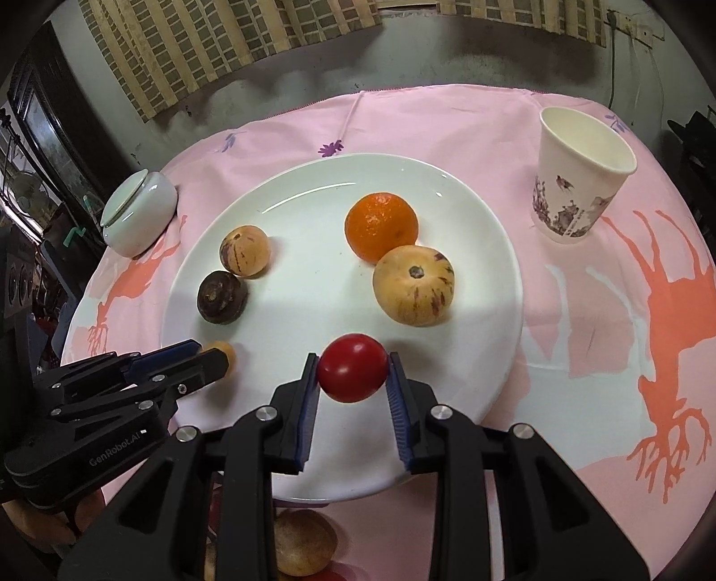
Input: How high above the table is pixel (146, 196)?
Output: 5.0 cm.
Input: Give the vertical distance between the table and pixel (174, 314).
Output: 2.4 cm.
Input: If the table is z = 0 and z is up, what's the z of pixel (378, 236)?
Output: 3.3 cm.
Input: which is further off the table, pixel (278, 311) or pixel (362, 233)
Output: Pixel (362, 233).
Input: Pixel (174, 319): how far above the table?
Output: 2.4 cm.
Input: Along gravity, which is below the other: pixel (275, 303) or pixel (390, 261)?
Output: Pixel (275, 303).
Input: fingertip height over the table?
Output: 3.2 cm.
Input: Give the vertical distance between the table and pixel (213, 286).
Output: 2.4 cm.
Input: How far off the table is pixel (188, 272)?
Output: 2.3 cm.
